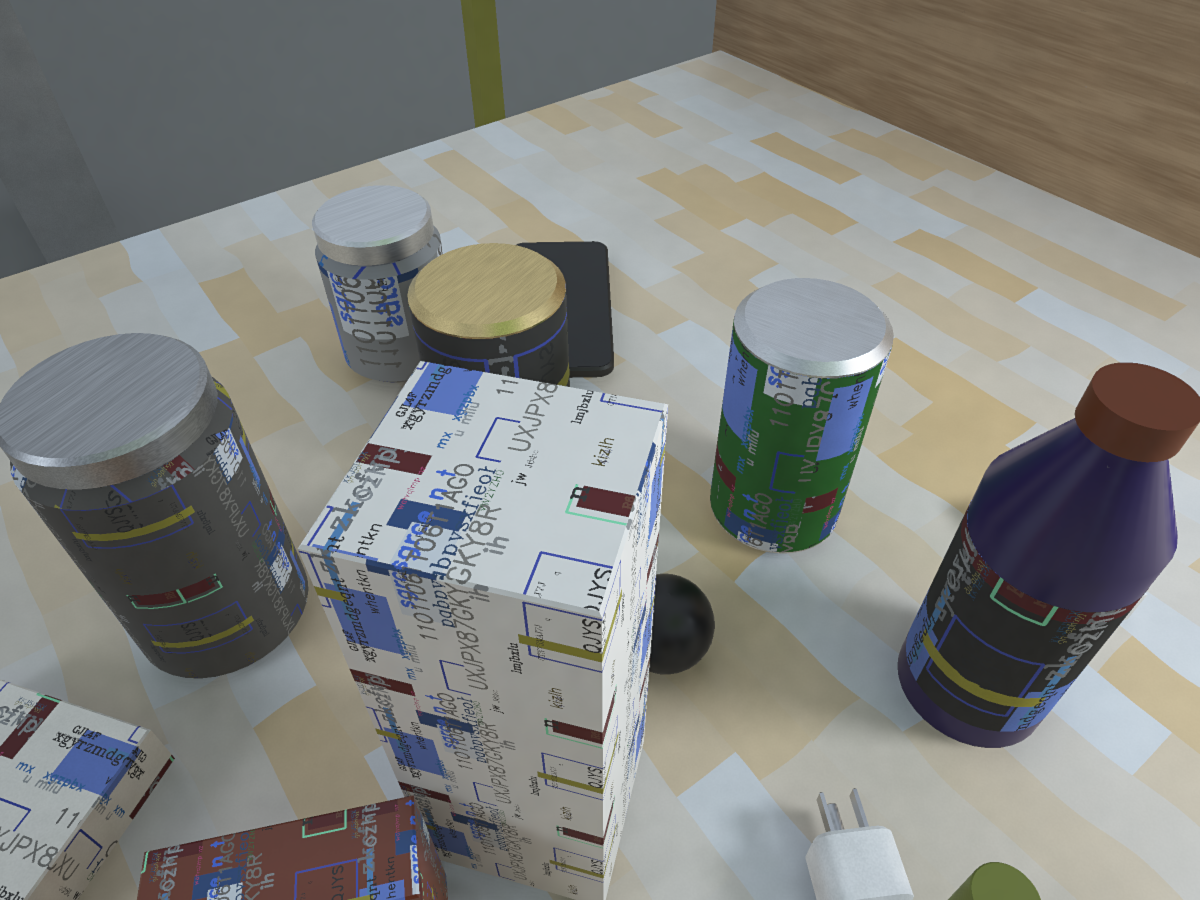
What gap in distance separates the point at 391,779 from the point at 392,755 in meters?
0.097

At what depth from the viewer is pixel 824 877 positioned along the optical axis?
28.8 cm

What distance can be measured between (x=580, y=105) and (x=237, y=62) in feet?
7.446

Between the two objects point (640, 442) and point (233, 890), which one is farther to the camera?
point (233, 890)

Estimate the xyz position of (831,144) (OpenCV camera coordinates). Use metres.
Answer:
(0.201, -0.266, 0.723)

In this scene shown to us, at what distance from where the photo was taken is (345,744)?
1.134ft

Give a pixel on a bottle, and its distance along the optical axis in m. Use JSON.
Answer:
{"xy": [1050, 559], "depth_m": 0.264}

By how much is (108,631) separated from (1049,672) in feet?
1.305

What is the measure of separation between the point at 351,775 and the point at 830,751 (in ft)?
0.642

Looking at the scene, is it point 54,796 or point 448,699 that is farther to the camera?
point 54,796

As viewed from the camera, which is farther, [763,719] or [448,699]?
[763,719]

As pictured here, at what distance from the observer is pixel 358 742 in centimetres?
34.6

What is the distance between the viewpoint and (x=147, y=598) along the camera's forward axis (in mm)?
317

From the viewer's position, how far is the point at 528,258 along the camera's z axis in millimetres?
401

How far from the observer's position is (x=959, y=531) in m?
0.307

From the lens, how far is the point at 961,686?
323 mm

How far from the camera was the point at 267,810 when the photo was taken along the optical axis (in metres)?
0.327

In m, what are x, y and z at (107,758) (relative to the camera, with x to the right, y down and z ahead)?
(-0.186, 0.116, 0.314)

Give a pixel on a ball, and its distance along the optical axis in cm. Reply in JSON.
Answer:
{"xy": [679, 625], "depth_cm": 34.0}
